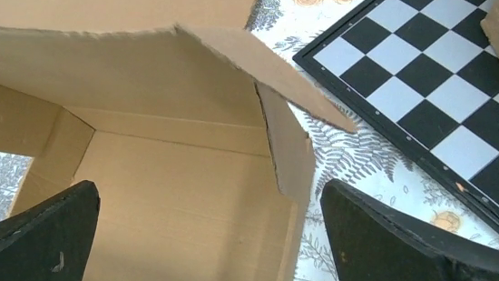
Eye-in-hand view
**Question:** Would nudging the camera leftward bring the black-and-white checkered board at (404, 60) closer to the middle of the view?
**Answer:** no

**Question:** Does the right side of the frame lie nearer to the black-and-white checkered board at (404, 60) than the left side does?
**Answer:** yes

